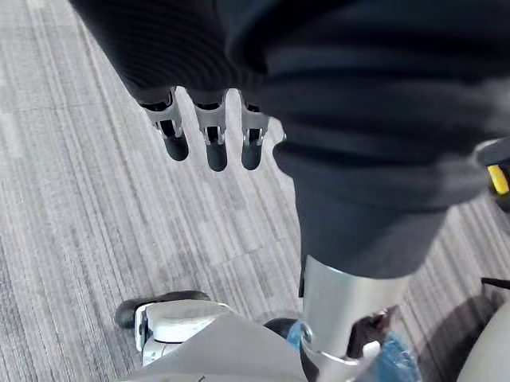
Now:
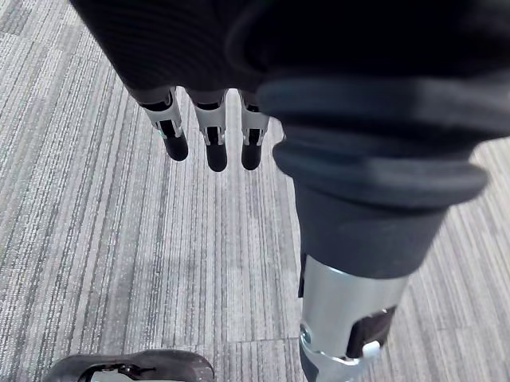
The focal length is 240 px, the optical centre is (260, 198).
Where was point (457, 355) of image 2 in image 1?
hidden
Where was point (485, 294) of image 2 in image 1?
hidden
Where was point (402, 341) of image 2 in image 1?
hidden
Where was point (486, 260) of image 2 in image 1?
hidden
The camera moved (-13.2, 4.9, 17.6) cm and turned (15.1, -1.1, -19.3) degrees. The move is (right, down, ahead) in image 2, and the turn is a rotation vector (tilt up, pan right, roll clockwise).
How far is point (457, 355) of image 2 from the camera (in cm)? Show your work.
Match in image 1: hidden, so can't triangulate
Depth ≈ 47.8 cm
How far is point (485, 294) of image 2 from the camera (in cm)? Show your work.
Match in image 1: hidden, so can't triangulate
Depth ≈ 60.2 cm
